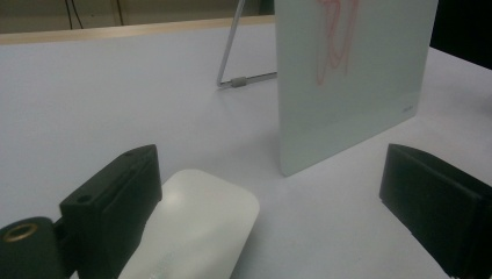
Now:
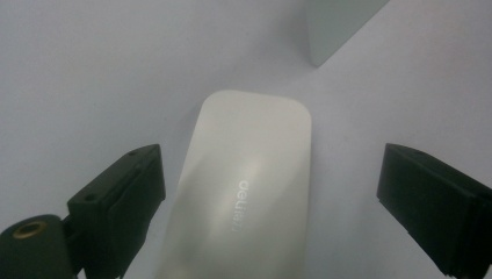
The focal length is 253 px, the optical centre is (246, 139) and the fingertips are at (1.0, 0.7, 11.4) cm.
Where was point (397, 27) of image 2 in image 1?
[362, 164]
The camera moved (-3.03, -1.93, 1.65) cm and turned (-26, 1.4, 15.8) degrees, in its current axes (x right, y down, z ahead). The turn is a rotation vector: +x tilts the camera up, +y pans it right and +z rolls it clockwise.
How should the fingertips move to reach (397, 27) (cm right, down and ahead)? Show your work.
Match in image 1: (362, 164)
Lens distortion: small
With the camera's turn undone = (362, 164) rotated by (26, -1.4, -15.8) degrees = (351, 11)
Shift in x = 351 − 397 = -46 px
Pixels from centre = 351 − 246 = 105 px
Depth = (focal length × move right − pixels from centre × move ahead) ÷ shift = (253 × (-3.03) − 105 × 1.65) ÷ (-46) = (-766.59 − 173.25) ÷ (-46) = -939.84 ÷ (-46) = 20.4 cm
Right of the camera ≈ 12.3 cm
Down from the camera ≈ -9.2 cm
Offset = (right, down, depth) − fingertips = (12.3, -9.2, 20.4) − (1.0, 0.7, 11.4) = (11.3, -9.9, 9.0) cm
If I closed now, would that point be between the fingertips? no
